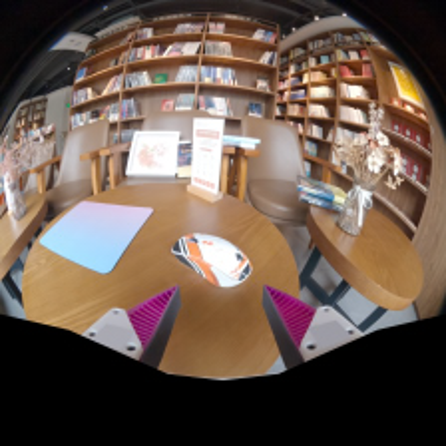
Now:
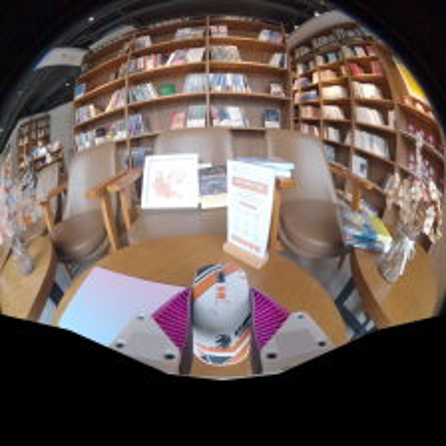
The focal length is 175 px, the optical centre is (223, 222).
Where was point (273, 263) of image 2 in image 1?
[226, 201]
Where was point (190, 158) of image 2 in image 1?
[172, 134]
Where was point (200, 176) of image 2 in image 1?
[179, 150]
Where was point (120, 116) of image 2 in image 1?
[114, 100]
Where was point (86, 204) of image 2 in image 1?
[76, 173]
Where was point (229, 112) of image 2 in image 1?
[215, 102]
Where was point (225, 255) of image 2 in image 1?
[188, 194]
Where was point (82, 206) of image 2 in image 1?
[73, 175]
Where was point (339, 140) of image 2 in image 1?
[321, 137]
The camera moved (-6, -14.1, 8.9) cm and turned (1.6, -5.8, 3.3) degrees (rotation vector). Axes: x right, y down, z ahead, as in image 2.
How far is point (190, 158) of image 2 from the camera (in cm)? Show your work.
In image 1: (172, 134)
Lens distortion: too large to triangulate
Depth ≈ 84.9 cm
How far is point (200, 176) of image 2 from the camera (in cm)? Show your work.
In image 1: (179, 150)
Lens distortion: too large to triangulate
Depth ≈ 84.7 cm
